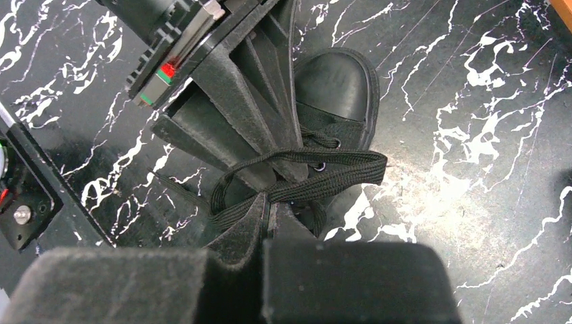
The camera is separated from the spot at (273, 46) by 16.8 cm.
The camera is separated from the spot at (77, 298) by 3.0 cm.
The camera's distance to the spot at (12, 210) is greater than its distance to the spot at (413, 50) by 8.1 cm.
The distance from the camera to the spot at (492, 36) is 21.8 cm.
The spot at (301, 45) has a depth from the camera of 25.7 cm.
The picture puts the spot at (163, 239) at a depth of 26.4 cm.
